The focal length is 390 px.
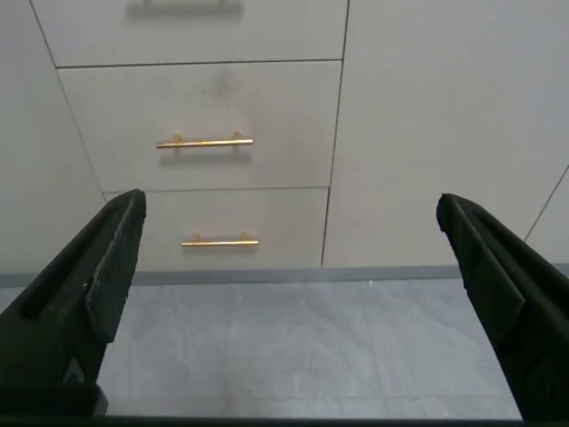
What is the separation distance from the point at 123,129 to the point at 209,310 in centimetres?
47.8

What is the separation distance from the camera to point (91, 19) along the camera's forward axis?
543 millimetres

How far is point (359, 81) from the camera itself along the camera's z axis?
63.7cm

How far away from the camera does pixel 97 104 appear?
63.4cm

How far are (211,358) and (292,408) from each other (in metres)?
0.21

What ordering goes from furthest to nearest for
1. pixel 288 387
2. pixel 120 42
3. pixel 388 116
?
1. pixel 288 387
2. pixel 388 116
3. pixel 120 42

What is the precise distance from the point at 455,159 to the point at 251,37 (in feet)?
1.46

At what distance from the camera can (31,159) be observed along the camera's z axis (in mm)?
699

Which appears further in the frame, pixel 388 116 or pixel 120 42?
pixel 388 116

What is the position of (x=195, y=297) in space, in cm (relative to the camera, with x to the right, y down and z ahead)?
(-22.5, 20.9, 96.0)

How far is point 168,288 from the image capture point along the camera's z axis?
97.4 centimetres

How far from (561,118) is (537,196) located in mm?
191

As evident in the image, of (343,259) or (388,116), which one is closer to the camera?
(388,116)

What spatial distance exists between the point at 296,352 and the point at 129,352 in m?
0.38

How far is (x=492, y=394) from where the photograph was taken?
0.84 metres

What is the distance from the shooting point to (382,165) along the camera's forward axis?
29.76 inches

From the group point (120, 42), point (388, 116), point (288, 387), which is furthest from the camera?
point (288, 387)

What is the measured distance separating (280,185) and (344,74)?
24.9cm

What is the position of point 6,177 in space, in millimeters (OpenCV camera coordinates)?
(-540, -70, 723)

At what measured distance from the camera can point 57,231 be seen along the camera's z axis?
838mm

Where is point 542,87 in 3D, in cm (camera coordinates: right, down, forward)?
(43.0, -21.1, 66.3)

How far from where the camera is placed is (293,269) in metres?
0.98

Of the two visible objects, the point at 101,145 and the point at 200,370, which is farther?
the point at 200,370
